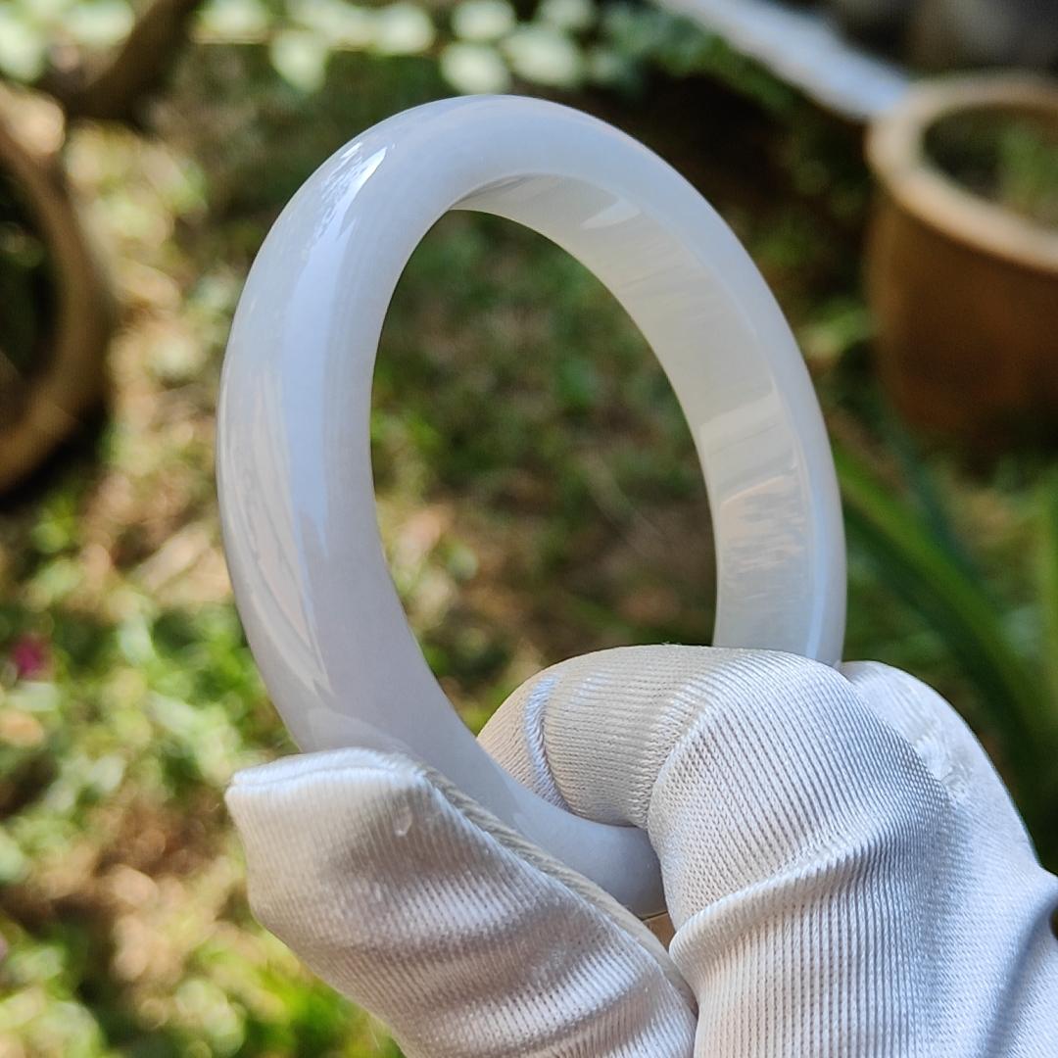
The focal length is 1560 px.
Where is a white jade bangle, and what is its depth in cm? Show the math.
Pixel: (326, 426)
Edges: (427, 763), (567, 109)
Size in the image = √((567 - 427)² + (763 - 109)²) = 669 px
Real size ≈ 5.8 cm
Depth = focal length × real size / size in the image = 1560 × 5.8 / 669 = 13.5 cm
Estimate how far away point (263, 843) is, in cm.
12.8
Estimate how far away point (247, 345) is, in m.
0.13
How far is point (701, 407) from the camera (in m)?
0.18
